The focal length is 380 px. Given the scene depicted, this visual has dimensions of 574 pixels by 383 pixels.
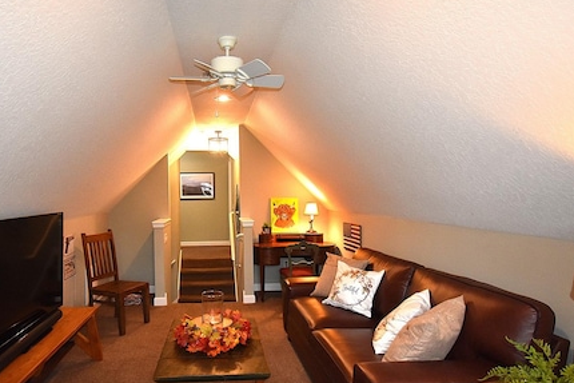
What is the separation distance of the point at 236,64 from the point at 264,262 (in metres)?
3.32

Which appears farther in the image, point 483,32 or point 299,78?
point 299,78

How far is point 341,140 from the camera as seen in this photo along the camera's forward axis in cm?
328

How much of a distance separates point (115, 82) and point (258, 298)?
3849 millimetres

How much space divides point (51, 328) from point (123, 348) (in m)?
1.05

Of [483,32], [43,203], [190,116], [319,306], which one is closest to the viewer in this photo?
[483,32]

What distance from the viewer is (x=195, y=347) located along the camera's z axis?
2.53m

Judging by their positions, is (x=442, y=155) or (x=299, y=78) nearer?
(x=442, y=155)

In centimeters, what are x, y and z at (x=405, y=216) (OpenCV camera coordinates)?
(105, 24, 366)

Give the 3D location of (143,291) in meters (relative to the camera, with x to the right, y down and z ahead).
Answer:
(-1.70, 1.18, 4.22)

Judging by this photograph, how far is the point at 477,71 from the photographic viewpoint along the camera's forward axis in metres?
1.74

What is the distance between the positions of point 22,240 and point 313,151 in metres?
2.74

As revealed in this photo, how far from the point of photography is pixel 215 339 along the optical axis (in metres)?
2.56

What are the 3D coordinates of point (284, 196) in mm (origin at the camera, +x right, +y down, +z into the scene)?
(-59, 93, 5894)

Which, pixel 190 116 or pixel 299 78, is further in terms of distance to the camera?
pixel 190 116

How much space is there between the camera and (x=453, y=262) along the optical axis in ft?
10.2

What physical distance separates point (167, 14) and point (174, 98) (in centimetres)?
138

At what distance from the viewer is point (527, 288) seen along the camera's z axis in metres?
2.46

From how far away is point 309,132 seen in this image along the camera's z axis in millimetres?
3681

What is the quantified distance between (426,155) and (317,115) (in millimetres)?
1023

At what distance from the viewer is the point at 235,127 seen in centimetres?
583

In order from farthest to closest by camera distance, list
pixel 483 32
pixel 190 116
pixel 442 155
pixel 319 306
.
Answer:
pixel 190 116 → pixel 319 306 → pixel 442 155 → pixel 483 32

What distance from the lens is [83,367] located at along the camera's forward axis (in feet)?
10.2
